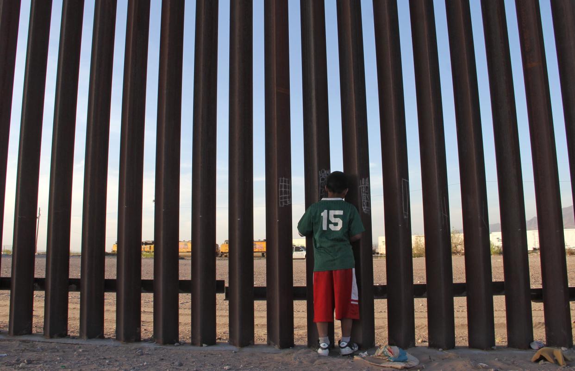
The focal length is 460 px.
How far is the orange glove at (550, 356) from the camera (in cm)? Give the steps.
Opposite edges: (533, 355), (569, 359)
Real size: about 26.1 cm
Size in pixels = sqrt((569 - 533)^2 + (359 - 355)^2) = 36 px
Distance = focal length * real size / size in pixels = 460 * 26.1 / 36 = 333.5 cm
